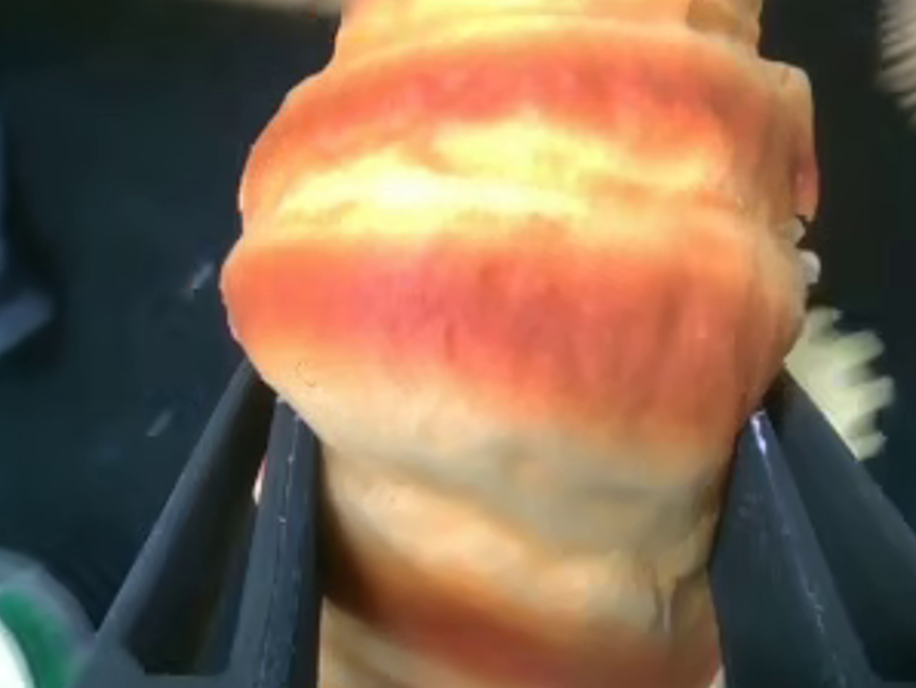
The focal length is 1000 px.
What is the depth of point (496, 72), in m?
0.096
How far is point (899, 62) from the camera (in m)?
0.217
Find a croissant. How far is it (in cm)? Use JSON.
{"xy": [511, 277], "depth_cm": 9.0}
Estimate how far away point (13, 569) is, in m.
0.247
